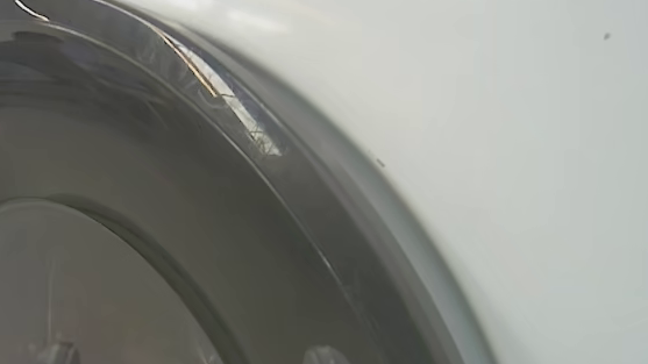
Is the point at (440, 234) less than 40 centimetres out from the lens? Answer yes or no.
yes
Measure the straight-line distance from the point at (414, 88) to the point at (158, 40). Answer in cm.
8.0 centimetres
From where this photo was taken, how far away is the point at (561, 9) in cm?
16.8 centimetres
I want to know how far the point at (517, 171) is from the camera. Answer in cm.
17.4 centimetres
